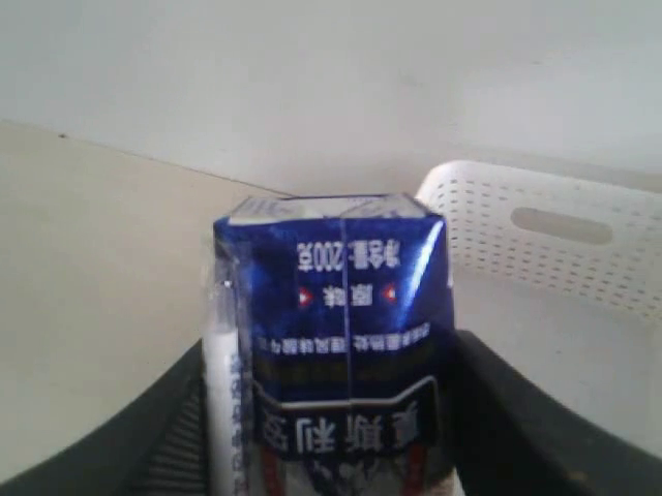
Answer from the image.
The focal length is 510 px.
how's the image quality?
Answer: a bit soft and blurry
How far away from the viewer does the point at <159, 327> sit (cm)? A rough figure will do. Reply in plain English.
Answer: The point at <159, 327> lies at roughly 36 centimetres from the camera.
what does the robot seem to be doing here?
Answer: it seems to be holding a carton, maybe moving it to or from the white basket.
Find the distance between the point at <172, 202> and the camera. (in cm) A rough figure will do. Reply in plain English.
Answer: The point at <172, 202> is at a depth of 45 centimetres.
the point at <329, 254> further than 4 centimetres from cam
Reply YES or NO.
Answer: YES
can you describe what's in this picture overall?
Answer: a dark blue carton with white chinese writing is held upside down between dark gripper fingers. behind it there's a white perforated basket on the right and a plain pale surface on the left. the background is mostly plain and greyish white.
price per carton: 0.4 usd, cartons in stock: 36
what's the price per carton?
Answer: 0.4 usd
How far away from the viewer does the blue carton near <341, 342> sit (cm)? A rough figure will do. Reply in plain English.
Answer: In camera coordinates, the blue carton near <341, 342> has a depth of 9 centimetres.
